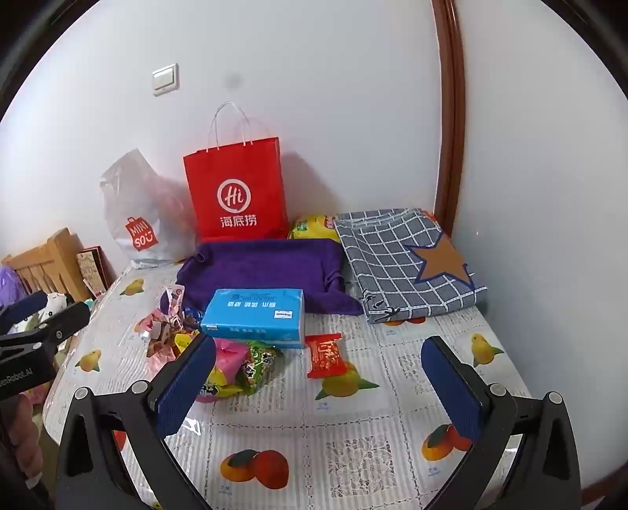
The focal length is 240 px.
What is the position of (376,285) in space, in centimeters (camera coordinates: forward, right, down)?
(42.3, 10.4, 3.2)

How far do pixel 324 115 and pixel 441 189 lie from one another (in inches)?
15.77

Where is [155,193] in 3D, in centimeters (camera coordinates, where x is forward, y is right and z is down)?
(47.0, -39.8, -17.9)

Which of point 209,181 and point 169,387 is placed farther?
point 209,181

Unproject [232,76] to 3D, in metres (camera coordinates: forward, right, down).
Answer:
(0.455, -0.226, -0.497)

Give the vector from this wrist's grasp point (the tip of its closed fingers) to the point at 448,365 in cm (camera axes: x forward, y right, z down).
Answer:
(-5.2, 4.8, 0.1)

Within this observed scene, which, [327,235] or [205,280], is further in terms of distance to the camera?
[327,235]

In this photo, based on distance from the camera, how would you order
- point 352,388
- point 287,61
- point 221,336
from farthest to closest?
point 287,61 → point 221,336 → point 352,388

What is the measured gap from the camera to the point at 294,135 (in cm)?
56.5

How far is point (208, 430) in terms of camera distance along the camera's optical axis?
0.24 m

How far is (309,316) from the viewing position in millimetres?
420

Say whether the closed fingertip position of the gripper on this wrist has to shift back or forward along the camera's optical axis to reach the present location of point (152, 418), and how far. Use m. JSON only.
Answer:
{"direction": "back", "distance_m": 0.079}

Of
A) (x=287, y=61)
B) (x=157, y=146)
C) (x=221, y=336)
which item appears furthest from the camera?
(x=157, y=146)

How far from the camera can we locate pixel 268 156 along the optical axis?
473mm

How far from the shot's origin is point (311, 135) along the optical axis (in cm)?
56.9

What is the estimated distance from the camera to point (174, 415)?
6.1 cm

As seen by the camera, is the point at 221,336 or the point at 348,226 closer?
the point at 221,336

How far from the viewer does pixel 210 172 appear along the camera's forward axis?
1.596ft

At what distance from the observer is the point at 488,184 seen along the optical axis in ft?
1.52

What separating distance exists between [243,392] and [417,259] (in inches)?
17.18

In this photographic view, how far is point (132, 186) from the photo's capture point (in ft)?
1.36

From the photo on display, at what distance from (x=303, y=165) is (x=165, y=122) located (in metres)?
0.43

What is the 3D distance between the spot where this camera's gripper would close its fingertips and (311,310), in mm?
297

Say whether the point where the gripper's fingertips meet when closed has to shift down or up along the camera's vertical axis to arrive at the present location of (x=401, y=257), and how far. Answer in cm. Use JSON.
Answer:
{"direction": "up", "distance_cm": 5.7}

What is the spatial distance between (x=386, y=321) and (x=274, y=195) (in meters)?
0.36

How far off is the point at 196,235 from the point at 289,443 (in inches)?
22.17

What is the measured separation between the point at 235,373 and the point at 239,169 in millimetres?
418
